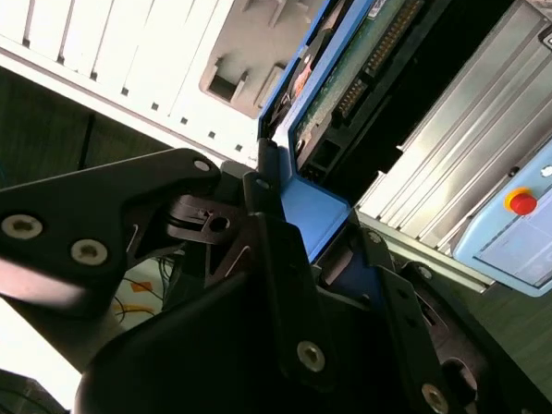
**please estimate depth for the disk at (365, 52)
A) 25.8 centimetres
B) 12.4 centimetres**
B)

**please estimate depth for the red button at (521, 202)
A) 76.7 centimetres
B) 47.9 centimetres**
B)

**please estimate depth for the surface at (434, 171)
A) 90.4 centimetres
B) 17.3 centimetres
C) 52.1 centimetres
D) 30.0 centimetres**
C)

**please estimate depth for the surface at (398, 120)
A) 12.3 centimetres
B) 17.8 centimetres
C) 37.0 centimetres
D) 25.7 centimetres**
A)

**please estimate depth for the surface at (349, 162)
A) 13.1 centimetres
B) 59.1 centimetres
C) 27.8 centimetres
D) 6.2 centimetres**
A)

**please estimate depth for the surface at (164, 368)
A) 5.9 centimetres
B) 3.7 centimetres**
A)

